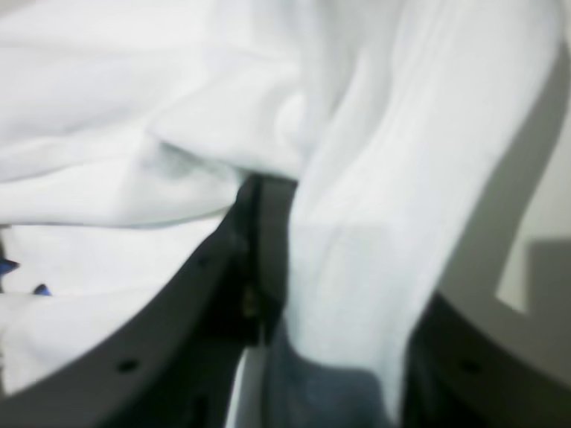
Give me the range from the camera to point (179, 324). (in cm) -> approx. 6.8cm
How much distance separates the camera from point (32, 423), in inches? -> approx. 1.9in
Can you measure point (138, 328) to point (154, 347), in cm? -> approx. 0.7cm
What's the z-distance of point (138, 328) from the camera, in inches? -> approx. 2.7in
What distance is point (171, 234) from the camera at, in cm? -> approx. 13.0cm
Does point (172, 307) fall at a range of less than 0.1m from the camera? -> yes
